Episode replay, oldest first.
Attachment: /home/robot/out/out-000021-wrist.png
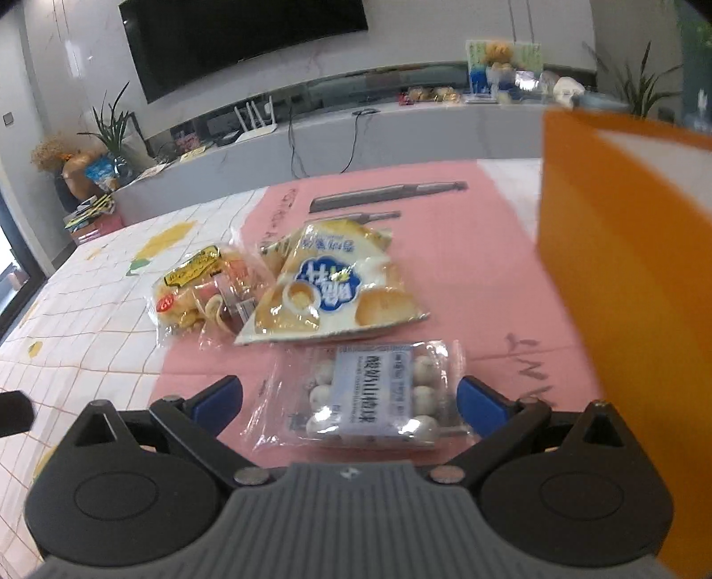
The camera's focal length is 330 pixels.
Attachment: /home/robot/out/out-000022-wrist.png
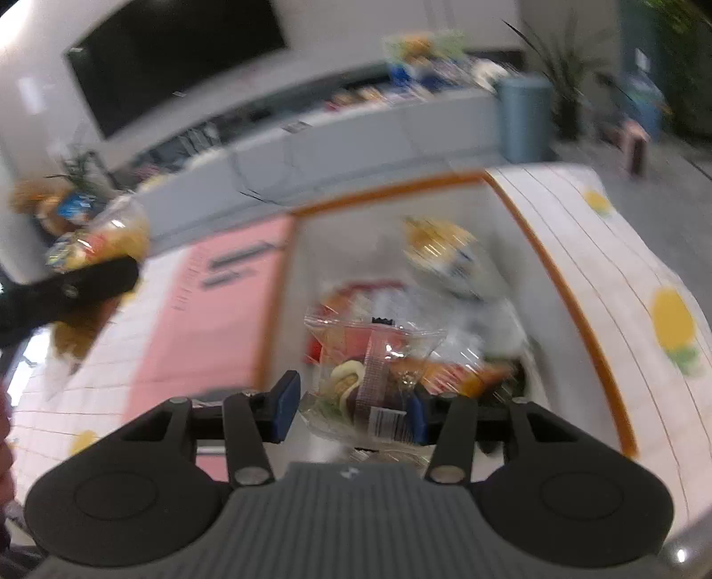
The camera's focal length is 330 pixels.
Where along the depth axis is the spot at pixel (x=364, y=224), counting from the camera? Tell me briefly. Looks like 35.2 centimeters.
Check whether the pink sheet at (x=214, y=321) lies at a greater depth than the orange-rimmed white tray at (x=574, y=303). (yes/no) yes
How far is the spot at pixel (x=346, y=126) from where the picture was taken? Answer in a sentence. I'd estimate 134.0 centimeters.
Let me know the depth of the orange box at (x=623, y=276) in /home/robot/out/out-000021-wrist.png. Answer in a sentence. That's 11.5 centimeters.
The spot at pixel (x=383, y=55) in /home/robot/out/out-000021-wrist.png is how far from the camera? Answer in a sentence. The depth is 122.4 centimeters.
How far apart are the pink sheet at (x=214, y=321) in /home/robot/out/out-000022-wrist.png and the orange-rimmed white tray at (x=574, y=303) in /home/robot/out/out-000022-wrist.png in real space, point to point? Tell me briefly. Just about 42.1 centimeters.
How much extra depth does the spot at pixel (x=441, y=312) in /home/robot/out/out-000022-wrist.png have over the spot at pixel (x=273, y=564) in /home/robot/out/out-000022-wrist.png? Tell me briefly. Approximately 26.5 centimeters.
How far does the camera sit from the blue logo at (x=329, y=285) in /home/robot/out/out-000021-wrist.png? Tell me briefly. About 19.4 centimeters from the camera.
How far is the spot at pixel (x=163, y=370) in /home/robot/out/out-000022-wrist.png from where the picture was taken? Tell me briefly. 39.6 centimeters from the camera.
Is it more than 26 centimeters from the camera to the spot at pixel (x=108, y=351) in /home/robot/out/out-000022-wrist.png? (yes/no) yes
